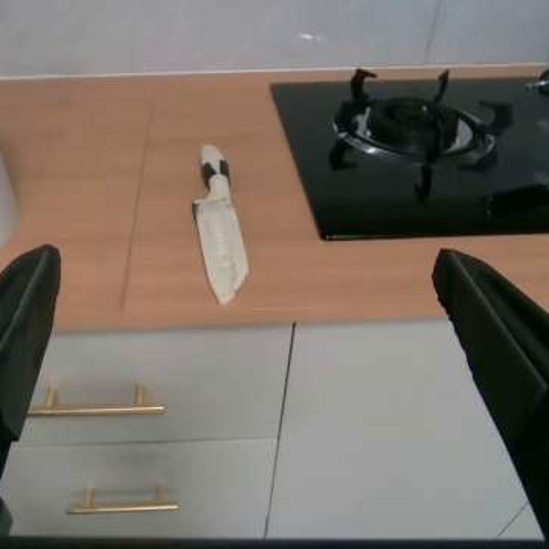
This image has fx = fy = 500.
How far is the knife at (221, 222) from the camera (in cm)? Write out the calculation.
Actual span ≈ 4.0 cm
Opposite edges: (197, 228), (238, 219)
Span in the image = √((238 − 197)² + (228 − 219)²) = 42 px
Distance from the camera = focal length × actual span ÷ span in the image = 500 × 4.0 ÷ 42 = 47.6 cm
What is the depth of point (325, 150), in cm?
61.3
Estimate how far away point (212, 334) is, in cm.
46.4
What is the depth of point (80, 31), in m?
0.855
